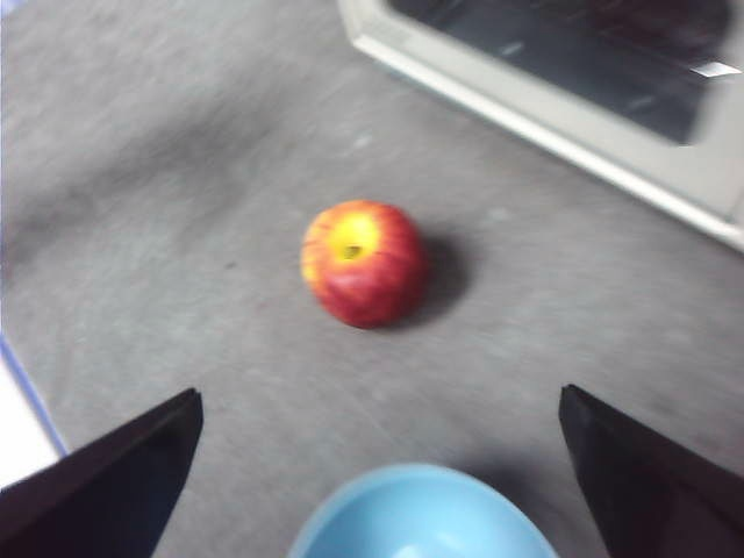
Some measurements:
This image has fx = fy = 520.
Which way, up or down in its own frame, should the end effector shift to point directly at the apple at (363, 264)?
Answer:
Down.
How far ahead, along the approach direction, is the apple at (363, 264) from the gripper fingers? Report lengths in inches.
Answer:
Approx. 6.2 in.
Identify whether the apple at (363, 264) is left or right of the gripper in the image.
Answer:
Left.
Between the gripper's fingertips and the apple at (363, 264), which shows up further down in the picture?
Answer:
The gripper's fingertips.
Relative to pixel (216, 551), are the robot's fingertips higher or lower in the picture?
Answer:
Higher.
